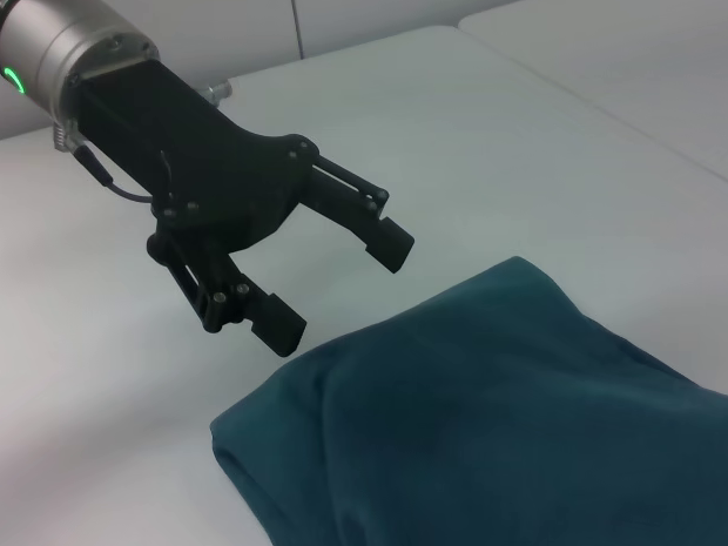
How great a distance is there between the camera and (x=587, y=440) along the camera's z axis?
0.359m

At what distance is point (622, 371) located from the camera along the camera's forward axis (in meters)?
0.392

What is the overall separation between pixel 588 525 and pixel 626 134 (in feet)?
1.240

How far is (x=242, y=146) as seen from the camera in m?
0.319

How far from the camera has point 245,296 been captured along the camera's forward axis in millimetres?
315

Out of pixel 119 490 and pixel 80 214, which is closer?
pixel 119 490

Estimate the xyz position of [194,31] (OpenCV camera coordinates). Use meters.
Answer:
(-0.181, -0.258, 0.767)

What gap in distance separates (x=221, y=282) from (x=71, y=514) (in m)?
0.159

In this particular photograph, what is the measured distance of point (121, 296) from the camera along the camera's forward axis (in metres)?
0.505

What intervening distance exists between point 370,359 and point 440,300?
67mm

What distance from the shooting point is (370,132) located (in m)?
0.658

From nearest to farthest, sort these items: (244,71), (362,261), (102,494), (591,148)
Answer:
(102,494) → (362,261) → (591,148) → (244,71)

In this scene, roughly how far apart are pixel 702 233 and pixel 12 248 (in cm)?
51.2

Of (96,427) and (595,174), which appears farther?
(595,174)

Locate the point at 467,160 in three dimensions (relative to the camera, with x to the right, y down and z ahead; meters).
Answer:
(0.087, -0.095, 0.598)

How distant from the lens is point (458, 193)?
561mm

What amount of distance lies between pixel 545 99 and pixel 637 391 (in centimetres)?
36.5

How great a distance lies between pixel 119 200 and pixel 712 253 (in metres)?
0.459

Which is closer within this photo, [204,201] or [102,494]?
[204,201]

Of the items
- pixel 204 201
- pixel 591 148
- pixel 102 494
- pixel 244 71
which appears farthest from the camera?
pixel 244 71

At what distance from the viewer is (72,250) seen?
55.6 cm

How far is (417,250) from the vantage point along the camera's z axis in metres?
0.507

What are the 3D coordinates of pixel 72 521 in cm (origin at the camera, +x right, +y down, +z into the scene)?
(-14.8, 12.6, 36.3)
